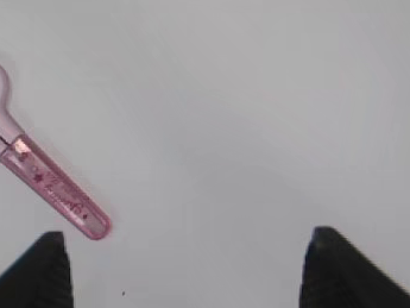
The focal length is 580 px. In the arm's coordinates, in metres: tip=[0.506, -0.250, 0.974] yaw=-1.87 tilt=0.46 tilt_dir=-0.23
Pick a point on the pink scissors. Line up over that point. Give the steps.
Pink scissors: pixel (15, 147)
Where the gripper would land: (188, 181)
Offset right in the picture ≈ -0.092 m
Offset up in the picture ≈ 0.020 m
Picture right, in the arm's axes = (cos(yaw), sin(yaw)) = (cos(-1.87), sin(-1.87)) = (-0.295, -0.956)
Picture up, in the arm's axes = (-sin(yaw), cos(yaw)) = (0.956, -0.295)
Move = offset right * picture right + offset up * picture up = -0.092 * (-0.295, -0.956) + 0.020 * (0.956, -0.295) = (0.046, 0.082) m
Goal = tip + move = (0.506, -0.250) + (0.046, 0.082) = (0.552, -0.168) m
Distance to move = sqrt(0.046^2 + 0.082^2) = 0.094 m
Lined up already (within 0.02 m)? 0.094 >= 0.02, so no
